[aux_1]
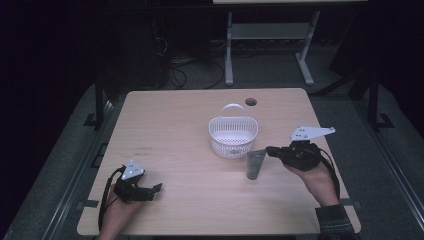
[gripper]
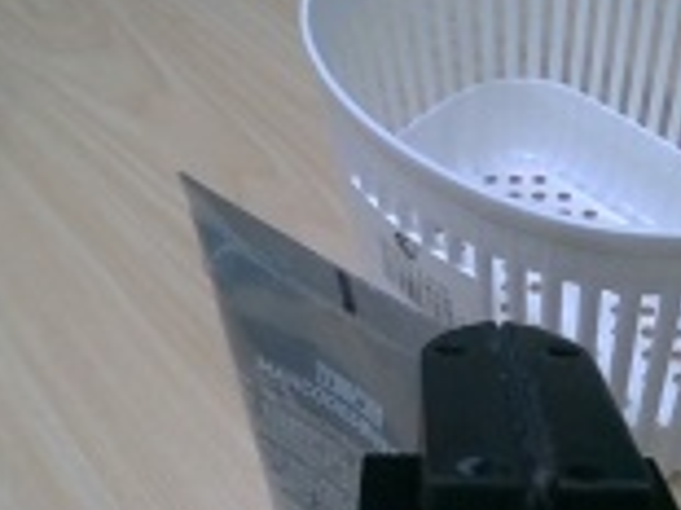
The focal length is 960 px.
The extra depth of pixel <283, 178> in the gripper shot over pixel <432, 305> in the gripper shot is 12.4 centimeters.
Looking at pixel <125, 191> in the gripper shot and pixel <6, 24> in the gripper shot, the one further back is pixel <6, 24> in the gripper shot.
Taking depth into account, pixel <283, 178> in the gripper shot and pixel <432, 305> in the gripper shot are 13.7 centimeters apart.
